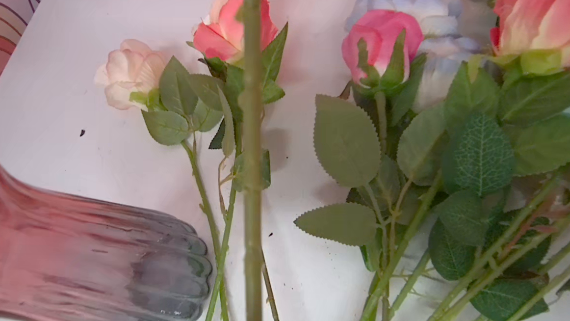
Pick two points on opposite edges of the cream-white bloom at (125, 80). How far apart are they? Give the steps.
Physical size ~ 7.0 cm
Opposite edges: (113, 106), (144, 43)
Size in the image = sqrt((144 - 113)**2 + (106 - 43)**2) = 70 px
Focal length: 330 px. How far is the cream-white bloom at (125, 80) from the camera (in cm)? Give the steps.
Depth = focal length * physical size / size in the image = 330 * 7.0 / 70 = 33.0 cm
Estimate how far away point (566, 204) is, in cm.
19.9
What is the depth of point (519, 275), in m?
0.21
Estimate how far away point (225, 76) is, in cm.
31.4
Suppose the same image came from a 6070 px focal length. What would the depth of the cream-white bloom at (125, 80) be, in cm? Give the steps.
Depth = focal length * physical size / size in the image = 6070 * 7.0 / 70 = 607.0 cm
